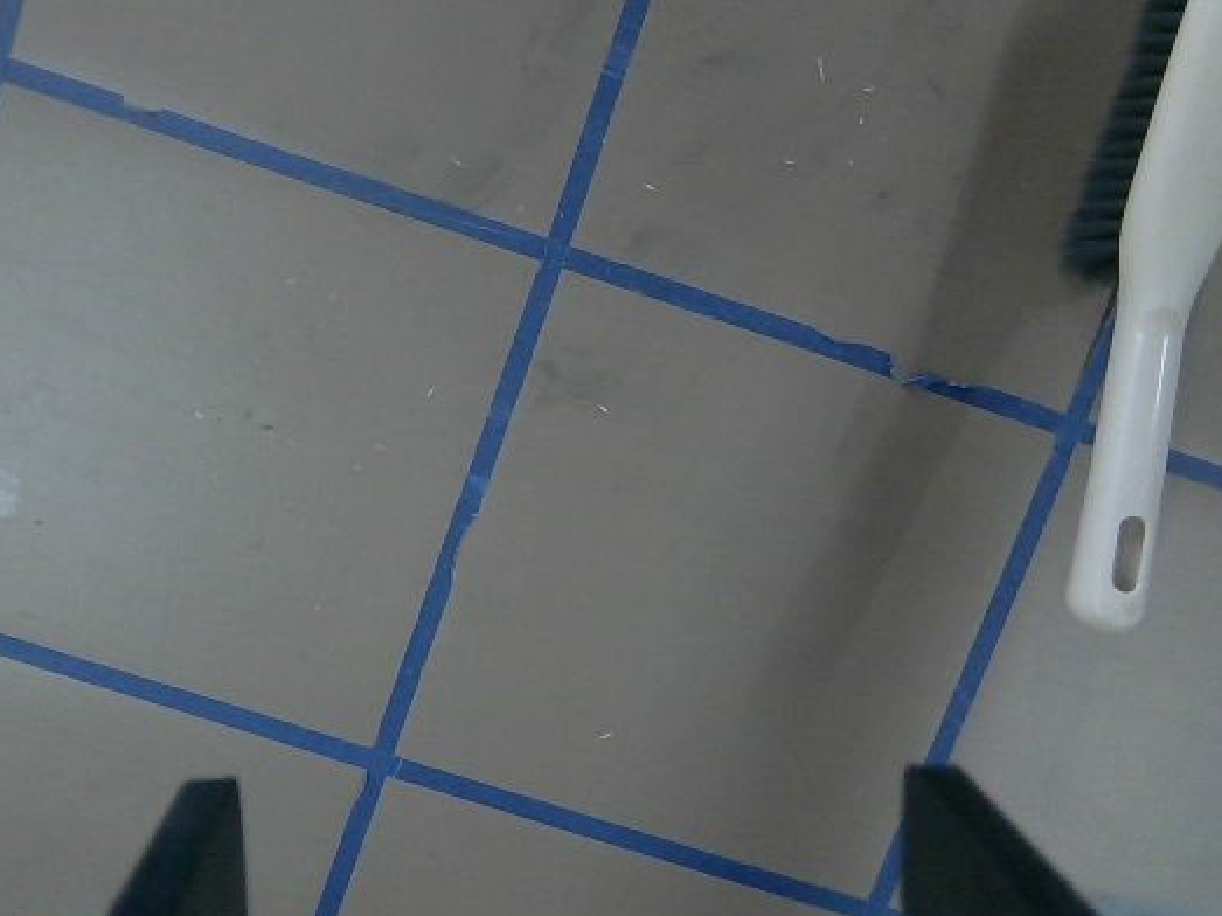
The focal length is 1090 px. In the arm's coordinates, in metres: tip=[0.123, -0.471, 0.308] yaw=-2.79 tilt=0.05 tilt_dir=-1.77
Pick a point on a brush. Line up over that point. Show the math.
Brush: pixel (1150, 216)
Spot straight below the gripper: (500, 496)
Gap right in the picture ≈ 0.243 m
Gap up in the picture ≈ 0.108 m
Picture right, in the arm's axes = (cos(yaw), sin(yaw)) = (cos(-2.79), sin(-2.79)) = (-0.939, -0.344)
Picture up, in the arm's axes = (-sin(yaw), cos(yaw)) = (0.344, -0.939)
Move = gap right * picture right + gap up * picture up = 0.243 * (-0.939, -0.344) + 0.108 * (0.344, -0.939) = (-0.191, -0.185) m
New position = tip + move = (0.123, -0.471) + (-0.191, -0.185) = (-0.068, -0.656) m
Length of the move = sqrt((-0.191)^2 + (-0.185)^2) = 0.266 m
Lined up to begin with (within 0.02 m)? 0.266 >= 0.02, so no
